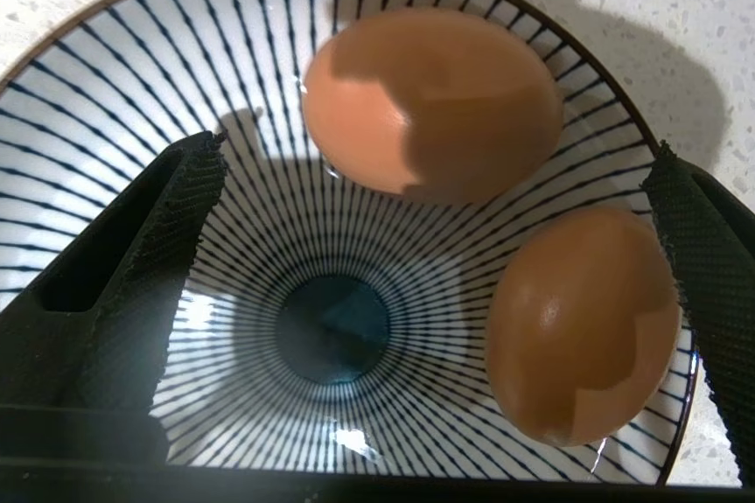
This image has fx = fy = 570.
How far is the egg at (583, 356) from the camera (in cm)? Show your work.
Actual size ≈ 5.4 cm
Opposite edges: (583, 209), (583, 443)
Size in the image = 443 − 209 = 234 px
Distance = focal length × actual size ÷ size in the image = 570 × 5.4 ÷ 234 = 13.2 cm
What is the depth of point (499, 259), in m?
0.161
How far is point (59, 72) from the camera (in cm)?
13.2
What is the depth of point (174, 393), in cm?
15.1
